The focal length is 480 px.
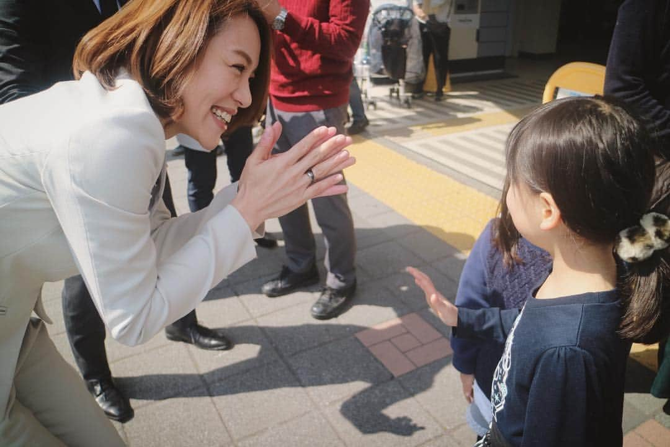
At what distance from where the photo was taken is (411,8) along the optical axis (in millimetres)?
8719

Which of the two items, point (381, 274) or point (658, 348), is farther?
point (381, 274)

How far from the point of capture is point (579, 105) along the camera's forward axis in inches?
45.9

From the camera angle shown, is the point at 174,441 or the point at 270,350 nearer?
the point at 174,441

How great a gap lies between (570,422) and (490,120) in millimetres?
6746

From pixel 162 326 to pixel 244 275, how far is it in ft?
7.45

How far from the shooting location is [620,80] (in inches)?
81.8

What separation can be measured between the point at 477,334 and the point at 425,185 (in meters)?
3.56

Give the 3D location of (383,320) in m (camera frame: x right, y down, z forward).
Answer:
(0.30, 0.60, 2.96)

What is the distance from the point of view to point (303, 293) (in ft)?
10.7

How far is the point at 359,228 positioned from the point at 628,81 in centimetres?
241

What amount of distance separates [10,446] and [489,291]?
1507 mm

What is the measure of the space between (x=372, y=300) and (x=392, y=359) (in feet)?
1.89

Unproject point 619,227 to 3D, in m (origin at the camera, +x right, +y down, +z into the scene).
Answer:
(0.68, 0.01, 1.16)

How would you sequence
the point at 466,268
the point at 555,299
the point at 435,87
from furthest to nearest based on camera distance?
the point at 435,87, the point at 466,268, the point at 555,299

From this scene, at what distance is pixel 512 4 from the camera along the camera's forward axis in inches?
424

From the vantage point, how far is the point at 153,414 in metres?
2.33

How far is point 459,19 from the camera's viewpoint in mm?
10031

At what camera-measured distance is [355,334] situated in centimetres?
285

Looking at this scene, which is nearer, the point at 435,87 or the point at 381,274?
the point at 381,274

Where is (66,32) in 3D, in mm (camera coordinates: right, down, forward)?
(-1106, -785, 1982)

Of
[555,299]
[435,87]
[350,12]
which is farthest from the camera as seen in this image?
[435,87]

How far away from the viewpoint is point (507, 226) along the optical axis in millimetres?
1588
